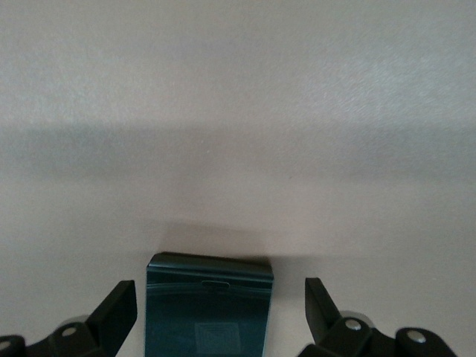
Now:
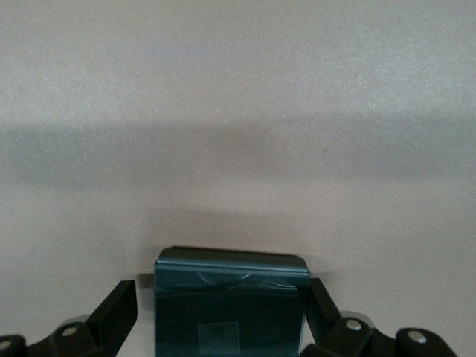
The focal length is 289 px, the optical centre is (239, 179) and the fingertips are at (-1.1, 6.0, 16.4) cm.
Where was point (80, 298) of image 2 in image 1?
[78, 298]
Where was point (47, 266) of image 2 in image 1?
[45, 264]
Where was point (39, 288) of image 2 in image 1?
[37, 285]
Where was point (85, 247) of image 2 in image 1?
[81, 247]
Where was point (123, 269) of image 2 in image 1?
[117, 270]
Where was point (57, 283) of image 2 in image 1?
[56, 281]
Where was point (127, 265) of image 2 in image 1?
[121, 267]
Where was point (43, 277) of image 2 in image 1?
[42, 275]
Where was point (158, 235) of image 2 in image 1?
[149, 241]
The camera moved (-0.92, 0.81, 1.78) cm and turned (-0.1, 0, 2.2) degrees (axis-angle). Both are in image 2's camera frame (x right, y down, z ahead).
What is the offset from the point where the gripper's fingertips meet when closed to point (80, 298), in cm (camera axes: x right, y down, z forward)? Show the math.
In image 1: (78, 298)
Lens distortion: small
With the camera's turn undone = (78, 298) rotated by (0.1, 0, -2.2) degrees = (83, 303)
Shift in y = 303 - 298 = 5 px, too small to triangulate
Depth ≈ 15.2 cm
Right of the camera = (x - centre x) · depth / focal length = (80 - 239) · 15.2 / 289 = -8.4 cm
Down from the camera = (y - centre y) · depth / focal length = (298 - 179) · 15.2 / 289 = 6.3 cm
Offset = (right, down, depth) - fingertips = (-8.4, 6.3, 15.2) - (-1.1, 6.0, 16.4) = (-7.3, 0.3, -1.2) cm
Is that point where the fingertips would close? no
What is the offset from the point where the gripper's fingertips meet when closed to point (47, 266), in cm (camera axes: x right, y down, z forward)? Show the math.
In image 1: (45, 264)
Lens distortion: small
With the camera's turn undone = (45, 264) rotated by (0.1, 0, -2.2) degrees = (48, 271)
Shift in y = 271 - 266 = 5 px, too small to triangulate
Depth ≈ 14.9 cm
Right of the camera ≈ -10.1 cm
Down from the camera ≈ 4.5 cm
Offset = (right, down, depth) - fingertips = (-10.1, 4.5, 14.9) - (-1.1, 6.0, 16.4) = (-9.0, -1.5, -1.5) cm
Is that point where the fingertips would close? no
